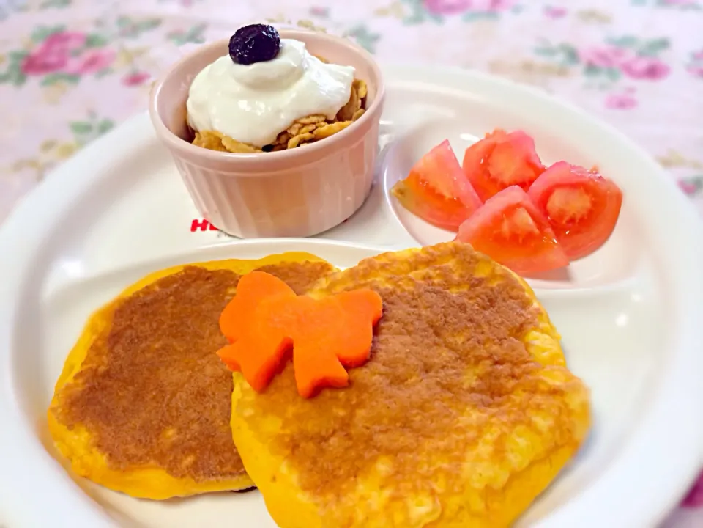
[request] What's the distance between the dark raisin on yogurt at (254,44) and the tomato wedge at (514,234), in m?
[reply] approximately 0.113 metres
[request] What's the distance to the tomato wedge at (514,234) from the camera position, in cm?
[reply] approximately 31.4 centimetres
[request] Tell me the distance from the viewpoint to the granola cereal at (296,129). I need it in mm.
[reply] approximately 312 millimetres
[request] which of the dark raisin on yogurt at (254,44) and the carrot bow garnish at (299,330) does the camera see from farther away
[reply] the dark raisin on yogurt
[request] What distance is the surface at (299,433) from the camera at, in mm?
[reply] approximately 260 millimetres
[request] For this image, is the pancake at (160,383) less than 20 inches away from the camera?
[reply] yes
